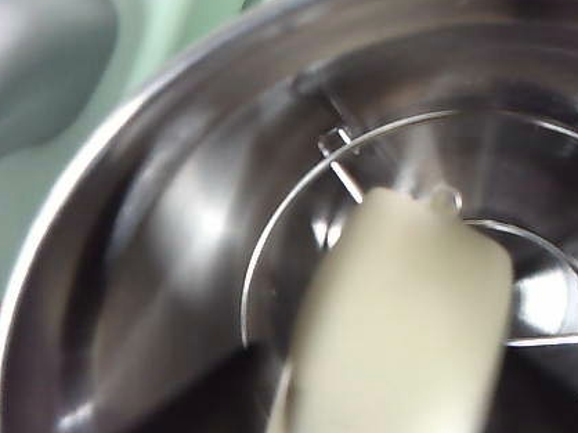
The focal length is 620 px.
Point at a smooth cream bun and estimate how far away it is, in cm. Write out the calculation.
Location: (392, 339)
Edges: (295, 324), (496, 385)
Span in the image = √((496 - 295)² + (385 - 324)²) = 210 px
Physical span ≈ 3.5 cm
Depth = focal length · physical span / span in the image = 620 · 3.5 / 210 = 10.3 cm
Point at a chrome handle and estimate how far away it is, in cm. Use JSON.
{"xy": [4, 62], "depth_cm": 10.9}
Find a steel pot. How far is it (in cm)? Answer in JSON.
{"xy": [129, 187], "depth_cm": 10.2}
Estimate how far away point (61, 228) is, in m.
0.093
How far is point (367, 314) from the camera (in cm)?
9.9
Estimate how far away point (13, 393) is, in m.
0.096
